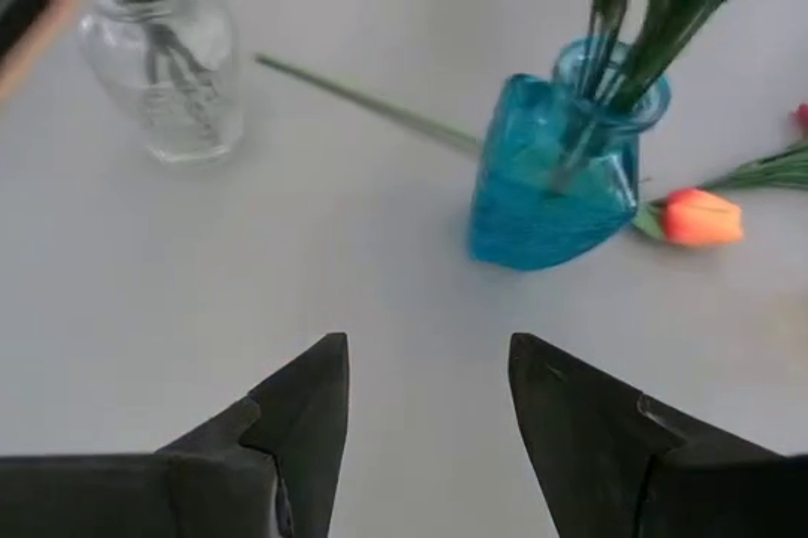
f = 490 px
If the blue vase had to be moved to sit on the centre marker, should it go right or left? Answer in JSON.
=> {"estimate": "left"}
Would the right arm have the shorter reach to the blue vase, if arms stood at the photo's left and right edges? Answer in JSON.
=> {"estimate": "yes"}
